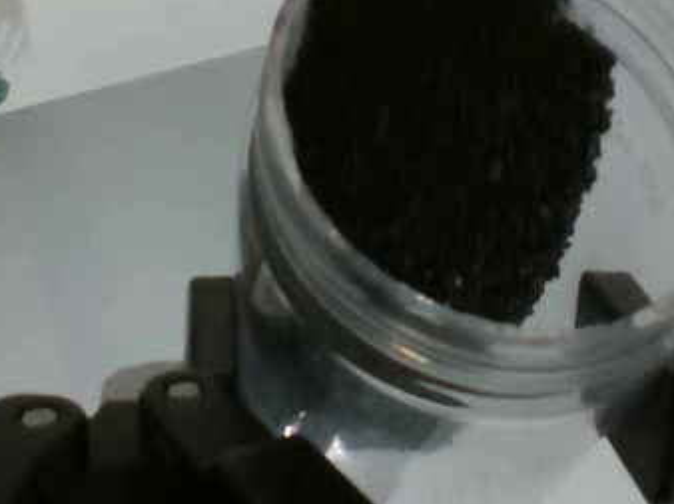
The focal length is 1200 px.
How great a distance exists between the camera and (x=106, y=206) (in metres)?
1.032

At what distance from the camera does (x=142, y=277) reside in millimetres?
1029

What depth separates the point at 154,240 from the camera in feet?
3.364

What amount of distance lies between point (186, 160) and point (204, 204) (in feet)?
0.134

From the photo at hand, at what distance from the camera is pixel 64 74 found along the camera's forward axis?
2.680 ft

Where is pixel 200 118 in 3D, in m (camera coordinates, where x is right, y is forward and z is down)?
(-0.115, 1.005, -0.113)

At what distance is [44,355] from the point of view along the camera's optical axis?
3.414 feet

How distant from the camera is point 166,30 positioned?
78.4 centimetres

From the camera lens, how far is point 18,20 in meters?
0.366

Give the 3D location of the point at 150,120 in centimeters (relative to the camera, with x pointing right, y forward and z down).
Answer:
(-16.0, 102.1, -11.3)

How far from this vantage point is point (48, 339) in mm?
1041

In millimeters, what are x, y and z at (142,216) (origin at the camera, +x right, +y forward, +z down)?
(-167, 1027, -31)

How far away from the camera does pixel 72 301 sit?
3.410 feet
